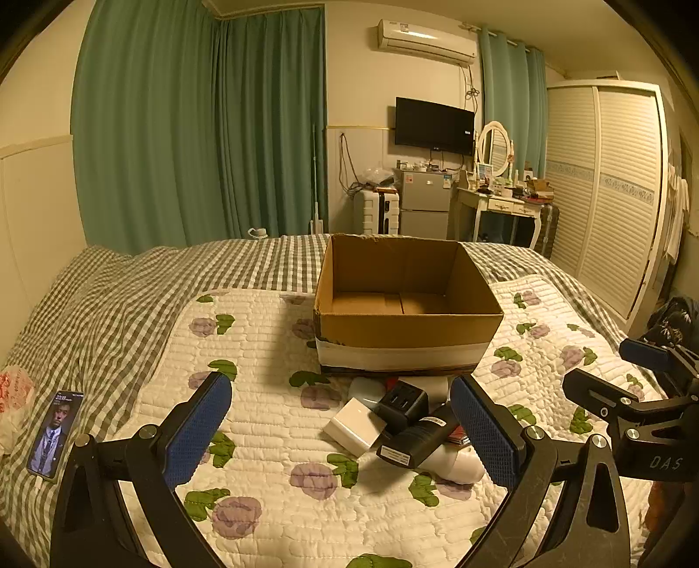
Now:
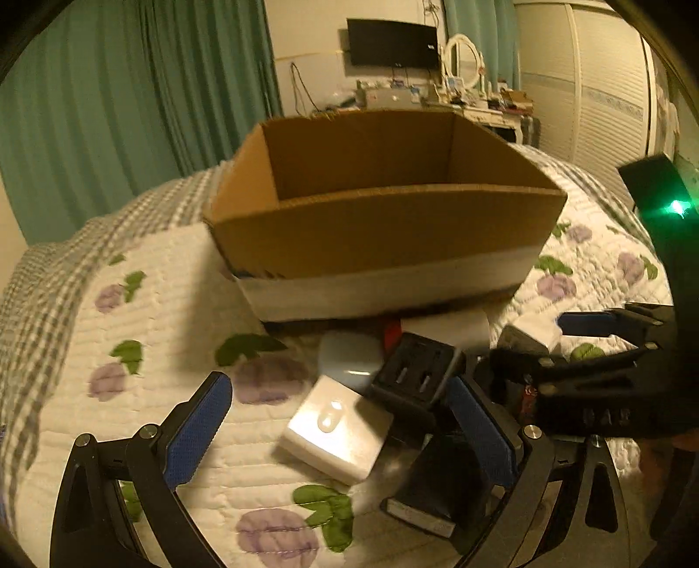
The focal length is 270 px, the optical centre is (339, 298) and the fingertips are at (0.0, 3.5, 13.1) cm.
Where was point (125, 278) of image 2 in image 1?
[215, 316]
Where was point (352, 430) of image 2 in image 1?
[364, 425]
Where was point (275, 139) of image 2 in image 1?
[338, 250]
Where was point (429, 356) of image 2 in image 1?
[408, 392]
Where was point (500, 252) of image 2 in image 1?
[462, 346]
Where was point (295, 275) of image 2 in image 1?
[350, 345]
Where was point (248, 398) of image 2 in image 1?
[308, 405]
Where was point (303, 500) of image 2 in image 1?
[332, 460]
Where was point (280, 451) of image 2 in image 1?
[323, 434]
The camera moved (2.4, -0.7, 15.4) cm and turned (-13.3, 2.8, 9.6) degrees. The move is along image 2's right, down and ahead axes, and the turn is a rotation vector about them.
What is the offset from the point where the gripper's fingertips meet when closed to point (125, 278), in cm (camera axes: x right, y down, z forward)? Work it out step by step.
In image 1: (215, 316)
Lens distortion: too large to triangulate
Depth ≈ 23.0 cm
Right of the camera ≈ -24.0 cm
Down from the camera ≈ -2.3 cm
From the fingertips = (right, down, depth) - fingertips = (-24.0, -2.3, 23.0) - (0.0, 3.5, 13.1) = (-24.0, -5.8, 9.9) cm
If I closed now, would that point be between the fingertips? no
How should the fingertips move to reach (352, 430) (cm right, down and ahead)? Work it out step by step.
In image 1: (364, 425)
Lens distortion: small
With the camera's turn undone = (364, 425) rotated by (13.3, -2.8, -9.6) degrees = (364, 350)
Disparity in y = 350 - 430 = -80 px
Pixels from centre = 350 - 298 = 52 px
Depth = (focal length × move down - pixels from centre × move ahead) / disparity = (270 × (-0.7) - 52 × 15.4) / (-80) = (-189 - 800.8) / (-80) = -989.8 / (-80) = 12.4 cm
Right of the camera ≈ 0.7 cm
Down from the camera ≈ 6.6 cm
From the fingertips = (right, down, depth) - fingertips = (0.7, 6.6, 12.4) - (0.0, 3.5, 13.1) = (0.7, 3.1, -0.7) cm
If I closed now, would that point be between the fingertips? no
